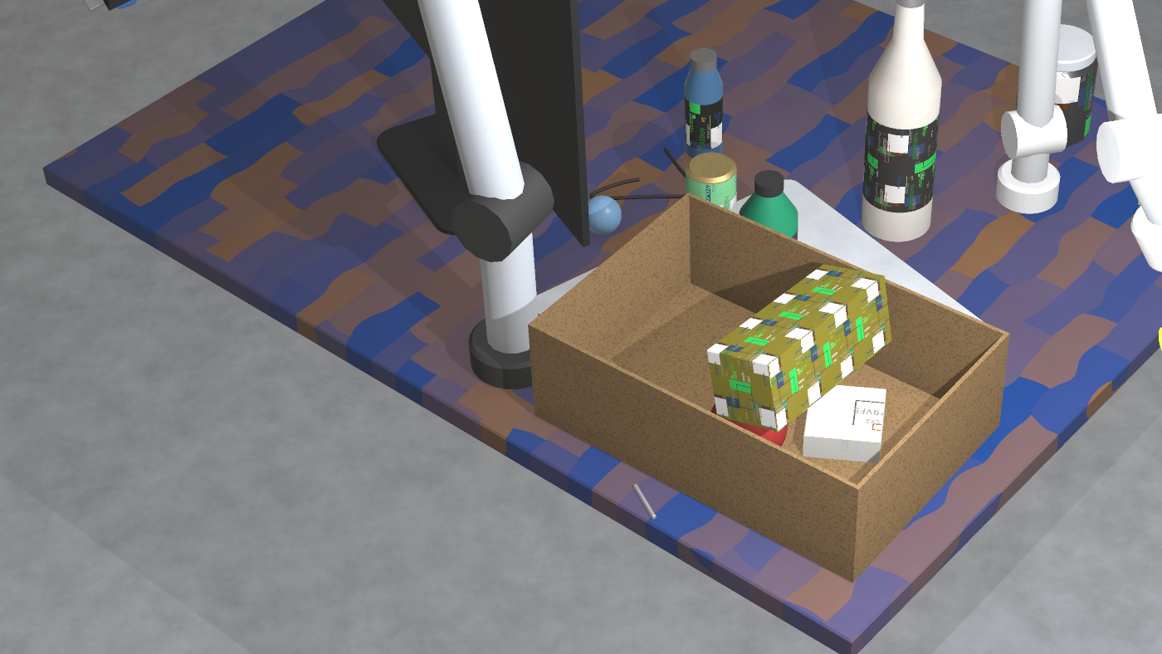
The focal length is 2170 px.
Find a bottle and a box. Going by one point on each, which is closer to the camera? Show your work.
Bottle: pixel (703, 104), depth ≈ 244.7 cm
Box: pixel (799, 347), depth ≈ 200.0 cm
Comparison: 200.0 < 244.7
Closer to the camera: box
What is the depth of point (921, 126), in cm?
227.2
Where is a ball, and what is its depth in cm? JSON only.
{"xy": [603, 214], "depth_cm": 237.0}
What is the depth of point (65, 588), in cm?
328.8
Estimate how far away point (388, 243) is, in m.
2.404
